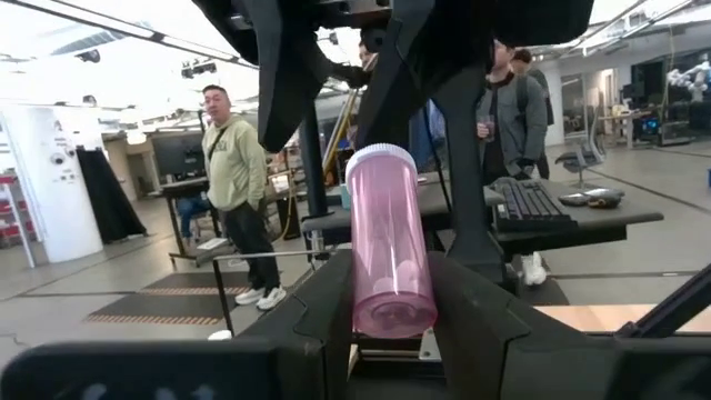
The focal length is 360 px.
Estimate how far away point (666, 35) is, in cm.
472.6
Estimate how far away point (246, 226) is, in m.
2.659
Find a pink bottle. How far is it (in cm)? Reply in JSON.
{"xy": [388, 256], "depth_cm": 9.8}
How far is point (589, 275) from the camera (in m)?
2.453
